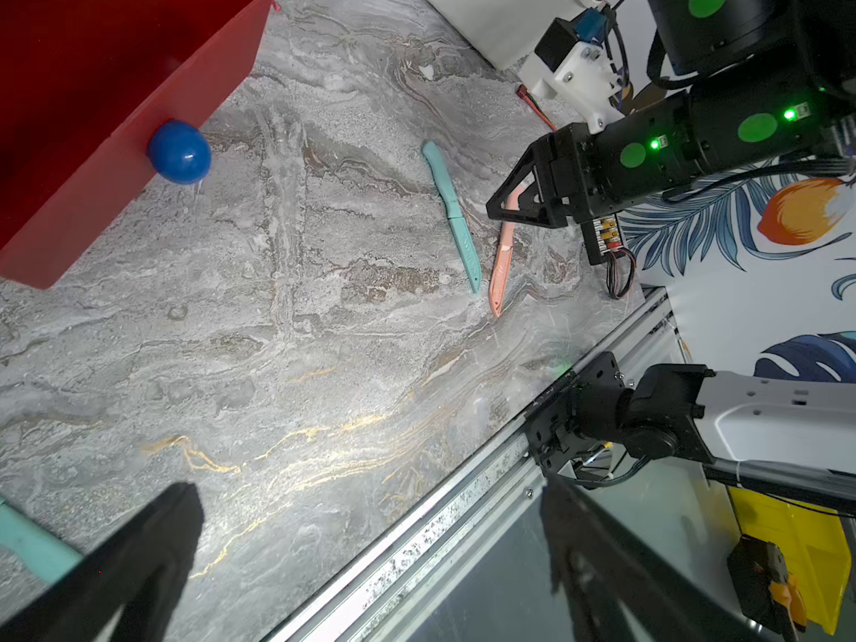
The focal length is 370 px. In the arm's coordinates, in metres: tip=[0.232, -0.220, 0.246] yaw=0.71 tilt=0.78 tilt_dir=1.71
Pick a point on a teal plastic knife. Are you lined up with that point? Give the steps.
Teal plastic knife: at (464, 241)
Where the gripper would land if lowered vertically: (237, 407)
Error right in the picture ≈ 0.237 m
Error up in the picture ≈ 0.161 m
Picture right, in the arm's axes = (cos(yaw), sin(yaw)) = (cos(0.71), sin(0.71)) = (0.758, 0.652)
Picture up, in the arm's axes = (-sin(yaw), cos(yaw)) = (-0.652, 0.758)
Move = error right × picture right + error up × picture up = 0.237 × (0.758, 0.652) + 0.161 × (-0.652, 0.758) = (0.075, 0.277) m
Target = tip + move = (0.232, -0.220) + (0.075, 0.277) = (0.307, 0.057) m
Length of the move = √(0.075² + 0.277²) = 0.287 m
Lined up (within 0.02 m)? 0.287 ≥ 0.02, so no
